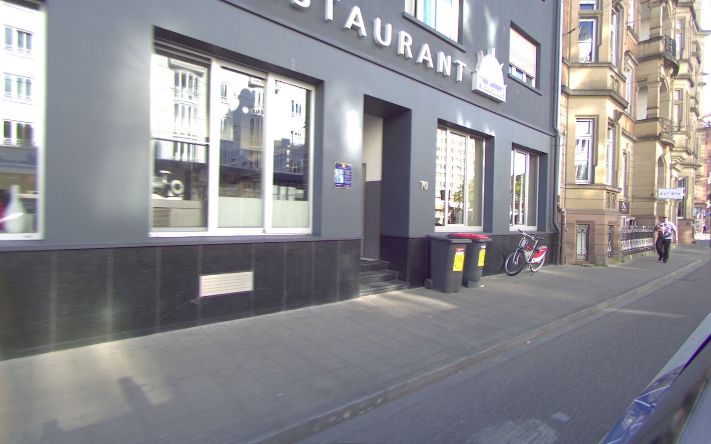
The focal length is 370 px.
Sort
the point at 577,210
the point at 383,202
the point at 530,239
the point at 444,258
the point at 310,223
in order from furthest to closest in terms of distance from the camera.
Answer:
the point at 577,210 → the point at 530,239 → the point at 383,202 → the point at 444,258 → the point at 310,223

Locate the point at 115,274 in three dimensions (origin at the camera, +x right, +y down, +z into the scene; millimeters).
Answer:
(-2491, 577, 3892)

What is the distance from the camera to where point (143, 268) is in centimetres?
402

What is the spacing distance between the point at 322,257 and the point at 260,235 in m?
1.00

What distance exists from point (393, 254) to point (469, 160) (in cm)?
316

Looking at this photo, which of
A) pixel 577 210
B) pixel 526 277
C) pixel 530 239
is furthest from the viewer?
pixel 577 210

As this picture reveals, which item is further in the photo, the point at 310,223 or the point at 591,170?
the point at 591,170

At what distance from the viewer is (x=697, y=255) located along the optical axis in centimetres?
1658

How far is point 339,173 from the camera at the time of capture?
5862 millimetres

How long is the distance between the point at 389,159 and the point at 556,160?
6857 mm

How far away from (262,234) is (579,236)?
442 inches

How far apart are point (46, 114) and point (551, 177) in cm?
1209

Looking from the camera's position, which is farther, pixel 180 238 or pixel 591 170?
pixel 591 170

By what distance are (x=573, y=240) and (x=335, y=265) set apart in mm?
9837

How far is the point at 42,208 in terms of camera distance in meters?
3.55

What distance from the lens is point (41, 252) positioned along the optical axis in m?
3.46

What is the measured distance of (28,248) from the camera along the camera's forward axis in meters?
3.42

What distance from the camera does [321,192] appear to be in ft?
18.9

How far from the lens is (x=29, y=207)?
3845mm

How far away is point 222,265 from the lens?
15.2 ft

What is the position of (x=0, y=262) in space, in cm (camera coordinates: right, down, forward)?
(-316, 39, 331)

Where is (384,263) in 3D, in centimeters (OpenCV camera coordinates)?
(68, 90, 745)
